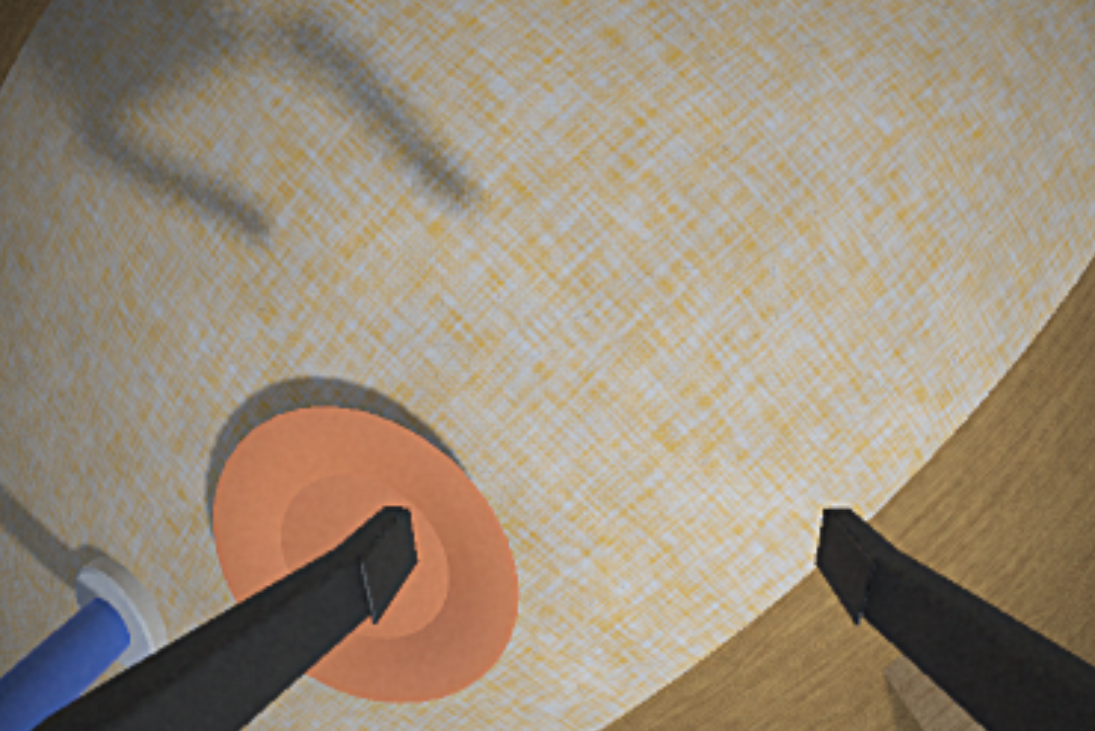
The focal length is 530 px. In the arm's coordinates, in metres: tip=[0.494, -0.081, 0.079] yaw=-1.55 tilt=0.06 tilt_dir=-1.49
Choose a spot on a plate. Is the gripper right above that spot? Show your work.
Plate: pixel (324, 498)
Going straight down, the gripper lands at: (599, 403)
Offset right in the image: about -0.142 m
Offset up in the image: about -0.045 m
Image right, in the arm's axes = (cos(yaw), sin(yaw)) = (cos(-1.55), sin(-1.55)) = (0.021, -1.000)
Image up, in the arm's axes = (-sin(yaw), cos(yaw)) = (1.000, 0.021)
Move = offset right * image right + offset up * image up = -0.142 * (0.021, -1.000) + (-0.045) * (1.000, 0.021) = (-0.048, 0.141) m
New position = tip + move = (0.494, -0.081) + (-0.048, 0.141) = (0.446, 0.060) m
Length of the move = sqrt((-0.048)^2 + 0.141^2) = 0.149 m
Lined up (within 0.02 m)? 0.149 >= 0.02, so no
